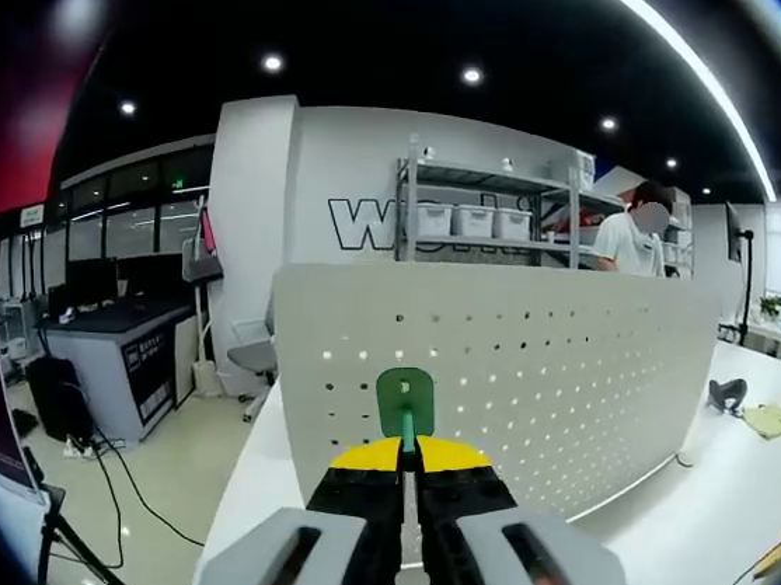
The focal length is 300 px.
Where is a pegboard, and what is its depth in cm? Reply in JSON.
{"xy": [536, 362], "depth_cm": 23.5}
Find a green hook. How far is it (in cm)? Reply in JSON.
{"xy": [403, 403], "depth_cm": 12.3}
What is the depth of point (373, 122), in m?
2.425
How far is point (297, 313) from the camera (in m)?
0.196
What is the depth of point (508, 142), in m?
2.692
